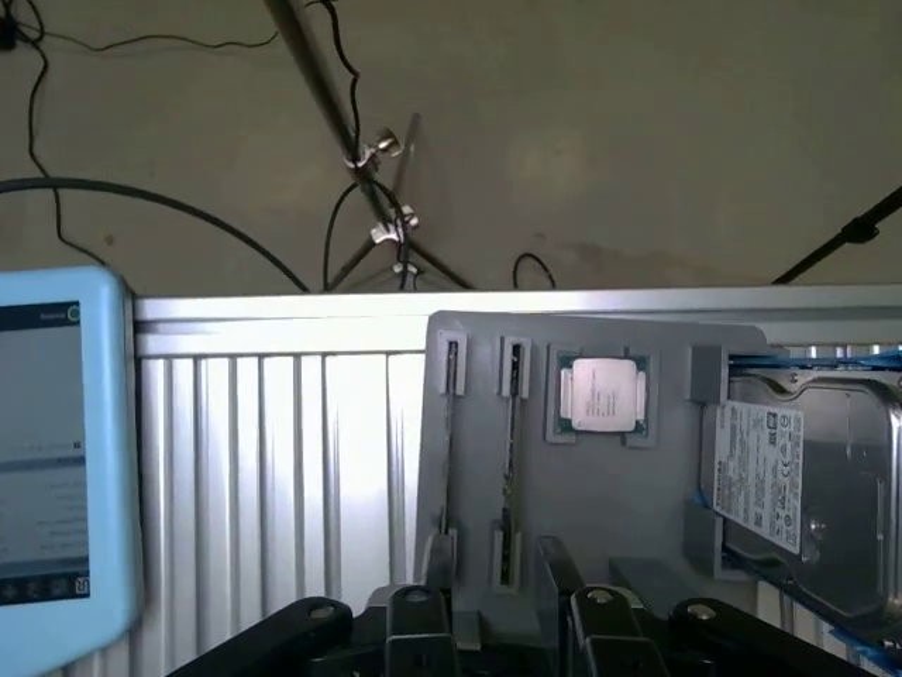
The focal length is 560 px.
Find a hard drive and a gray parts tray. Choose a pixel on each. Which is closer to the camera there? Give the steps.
Hard drive: at (799, 447), depth ~ 23.8 cm
Gray parts tray: at (606, 492), depth ~ 33.2 cm
Comparison: 23.8 < 33.2
Closer to the camera: hard drive
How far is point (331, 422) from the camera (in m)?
0.343
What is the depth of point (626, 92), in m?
1.233
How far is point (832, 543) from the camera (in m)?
0.216
